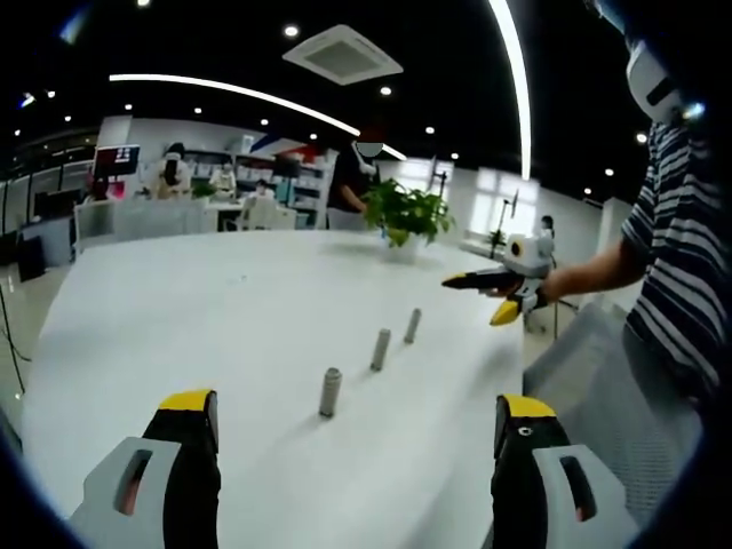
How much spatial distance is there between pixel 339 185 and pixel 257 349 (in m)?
1.44

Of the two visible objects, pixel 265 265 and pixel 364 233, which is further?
pixel 364 233

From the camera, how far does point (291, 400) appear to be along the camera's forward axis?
0.737 feet

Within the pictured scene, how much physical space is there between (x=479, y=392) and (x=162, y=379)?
0.40 m

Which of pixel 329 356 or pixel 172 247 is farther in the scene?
pixel 172 247

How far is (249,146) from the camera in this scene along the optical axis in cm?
407.2

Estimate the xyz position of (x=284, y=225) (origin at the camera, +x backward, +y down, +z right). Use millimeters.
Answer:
(-3108, -785, -1051)

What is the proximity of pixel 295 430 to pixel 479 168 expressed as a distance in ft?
17.00

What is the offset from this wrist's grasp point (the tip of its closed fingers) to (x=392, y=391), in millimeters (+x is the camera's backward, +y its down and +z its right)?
(-150, 70, 33)

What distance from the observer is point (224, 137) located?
12.161 ft

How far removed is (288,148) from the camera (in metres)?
4.67

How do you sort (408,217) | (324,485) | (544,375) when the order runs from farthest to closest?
(408,217)
(544,375)
(324,485)

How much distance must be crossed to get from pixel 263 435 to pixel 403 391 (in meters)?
0.17

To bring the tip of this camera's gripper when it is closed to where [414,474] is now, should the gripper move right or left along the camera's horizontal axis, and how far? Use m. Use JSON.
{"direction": "right", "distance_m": 0.042}

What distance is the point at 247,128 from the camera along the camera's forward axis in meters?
3.98

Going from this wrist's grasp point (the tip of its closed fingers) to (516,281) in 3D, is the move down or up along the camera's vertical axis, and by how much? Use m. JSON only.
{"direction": "up", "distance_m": 0.062}

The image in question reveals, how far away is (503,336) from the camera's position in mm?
454

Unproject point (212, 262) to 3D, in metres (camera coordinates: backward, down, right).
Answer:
(-0.584, -0.059, -0.418)

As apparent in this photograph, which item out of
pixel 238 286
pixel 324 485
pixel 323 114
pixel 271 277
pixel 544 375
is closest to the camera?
pixel 324 485

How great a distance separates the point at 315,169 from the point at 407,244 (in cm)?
489.8

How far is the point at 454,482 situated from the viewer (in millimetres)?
149

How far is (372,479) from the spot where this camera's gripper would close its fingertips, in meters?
0.11

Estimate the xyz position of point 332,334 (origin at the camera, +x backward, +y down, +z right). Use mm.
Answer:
(-369, 79, -46)

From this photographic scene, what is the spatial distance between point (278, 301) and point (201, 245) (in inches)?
21.77

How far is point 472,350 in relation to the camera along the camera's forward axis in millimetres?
383

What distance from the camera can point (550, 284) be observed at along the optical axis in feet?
1.01

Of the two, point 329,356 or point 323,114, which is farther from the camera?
point 323,114
